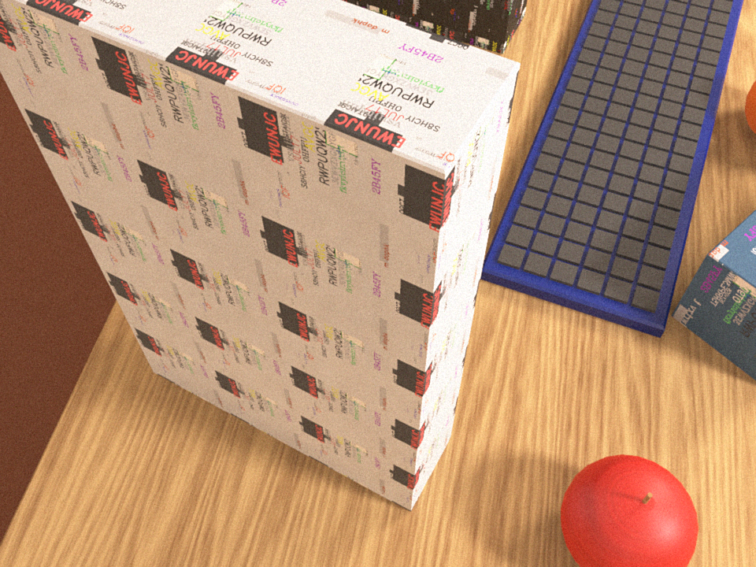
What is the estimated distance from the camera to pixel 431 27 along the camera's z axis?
2.335ft

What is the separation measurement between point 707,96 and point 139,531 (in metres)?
0.54

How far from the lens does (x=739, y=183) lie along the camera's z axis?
0.61m

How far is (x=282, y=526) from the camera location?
0.47 m

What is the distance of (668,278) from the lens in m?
0.55

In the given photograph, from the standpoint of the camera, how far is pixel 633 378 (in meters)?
0.52

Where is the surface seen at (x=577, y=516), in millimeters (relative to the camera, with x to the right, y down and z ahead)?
(106, 124, 419)

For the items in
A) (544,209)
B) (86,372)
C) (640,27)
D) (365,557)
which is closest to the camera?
(365,557)

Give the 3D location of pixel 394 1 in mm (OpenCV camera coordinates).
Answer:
(15, -254, 707)

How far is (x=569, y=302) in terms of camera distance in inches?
21.40

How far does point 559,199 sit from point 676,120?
132mm

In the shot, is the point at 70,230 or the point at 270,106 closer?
the point at 270,106

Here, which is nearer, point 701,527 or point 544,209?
point 701,527

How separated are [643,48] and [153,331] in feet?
1.59

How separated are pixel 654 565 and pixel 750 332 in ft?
0.58

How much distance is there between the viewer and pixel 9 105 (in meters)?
1.90

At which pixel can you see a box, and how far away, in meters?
(279,205), 0.281 meters

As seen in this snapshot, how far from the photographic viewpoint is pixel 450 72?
245 mm
